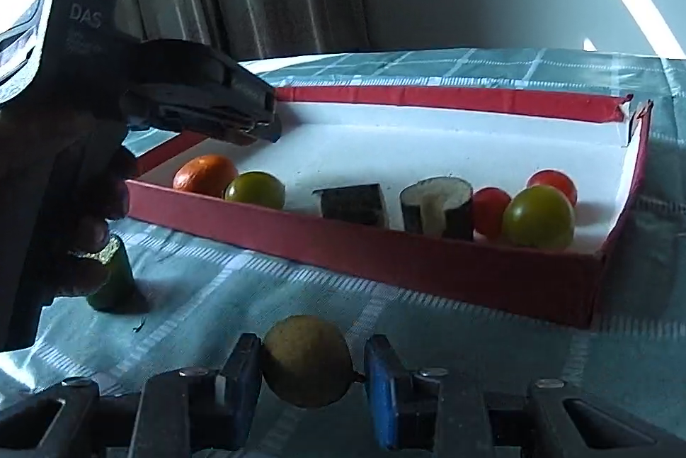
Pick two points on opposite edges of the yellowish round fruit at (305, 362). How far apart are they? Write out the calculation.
Real size ≈ 2.5 cm
Edge pixels: (285, 318), (326, 406)
Size in pixels = √((326 - 285)² + (406 - 318)²) = 97 px
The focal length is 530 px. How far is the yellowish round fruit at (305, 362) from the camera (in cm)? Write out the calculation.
Distance from the camera = focal length × real size / size in pixels = 530 × 2.5 / 97 = 13.7 cm
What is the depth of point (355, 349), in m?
0.21
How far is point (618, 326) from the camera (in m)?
0.18
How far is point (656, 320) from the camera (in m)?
0.18
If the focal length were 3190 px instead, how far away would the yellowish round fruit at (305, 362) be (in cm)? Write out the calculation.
Distance from the camera = focal length × real size / size in pixels = 3190 × 2.5 / 97 = 82.2 cm
